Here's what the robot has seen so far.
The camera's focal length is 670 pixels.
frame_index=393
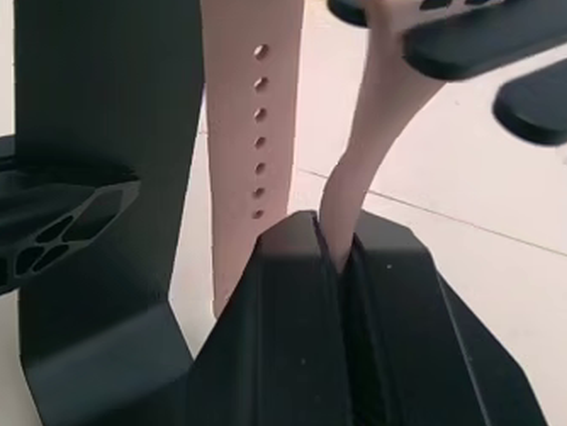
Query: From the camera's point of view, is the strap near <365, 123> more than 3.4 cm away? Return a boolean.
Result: true
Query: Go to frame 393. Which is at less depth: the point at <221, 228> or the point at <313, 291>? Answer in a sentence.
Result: In the depth comparison of the point at <221, 228> and the point at <313, 291>, the closer one is the point at <313, 291>.
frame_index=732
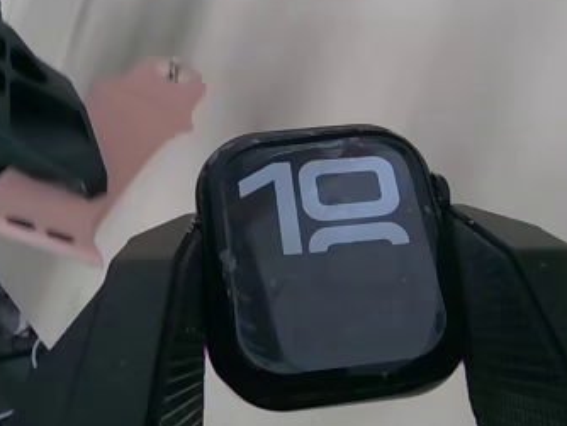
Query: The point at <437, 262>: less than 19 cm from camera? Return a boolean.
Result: true
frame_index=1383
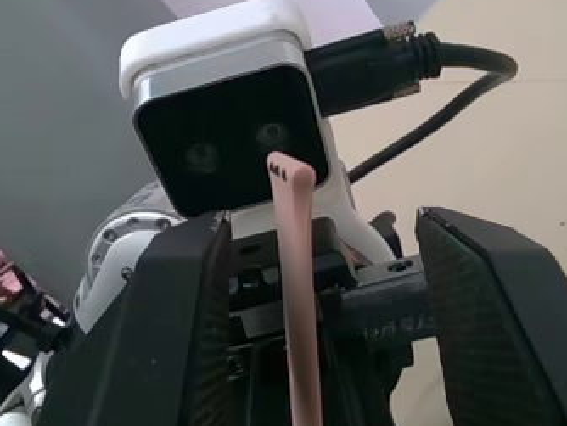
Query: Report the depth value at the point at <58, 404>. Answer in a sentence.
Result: From the lens, the point at <58, 404> is about 6.2 cm away.
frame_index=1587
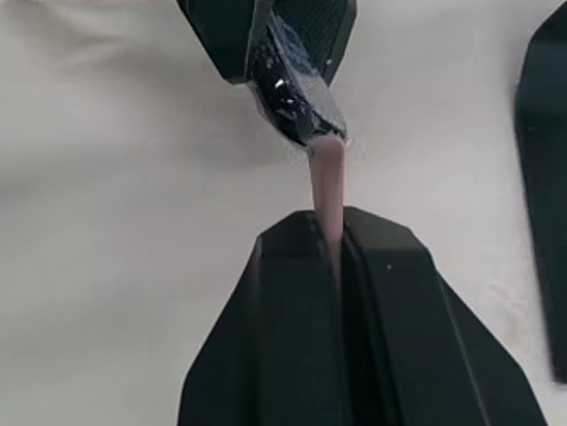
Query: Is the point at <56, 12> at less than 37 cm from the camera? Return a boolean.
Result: true
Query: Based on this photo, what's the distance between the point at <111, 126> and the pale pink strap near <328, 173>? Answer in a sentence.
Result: The distance of the point at <111, 126> from the pale pink strap near <328, 173> is about 11.8 cm.
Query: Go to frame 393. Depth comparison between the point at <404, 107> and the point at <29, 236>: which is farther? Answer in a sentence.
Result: From the camera's viewpoint, the farther of the point at <404, 107> and the point at <29, 236> is the point at <29, 236>.
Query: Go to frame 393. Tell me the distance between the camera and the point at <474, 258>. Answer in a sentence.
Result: The depth of the point at <474, 258> is 29.2 cm.
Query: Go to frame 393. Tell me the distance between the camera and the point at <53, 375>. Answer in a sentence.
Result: The distance between the lens and the point at <53, 375> is 20.3 cm.
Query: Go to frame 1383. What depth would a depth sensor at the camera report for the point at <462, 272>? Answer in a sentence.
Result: The distance from the camera to the point at <462, 272> is 8.2 cm.
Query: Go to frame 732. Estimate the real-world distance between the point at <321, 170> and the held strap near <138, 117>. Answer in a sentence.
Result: The segment joining the point at <321, 170> and the held strap near <138, 117> has a length of 6.8 cm.
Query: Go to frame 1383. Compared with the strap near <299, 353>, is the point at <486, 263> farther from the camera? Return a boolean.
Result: false
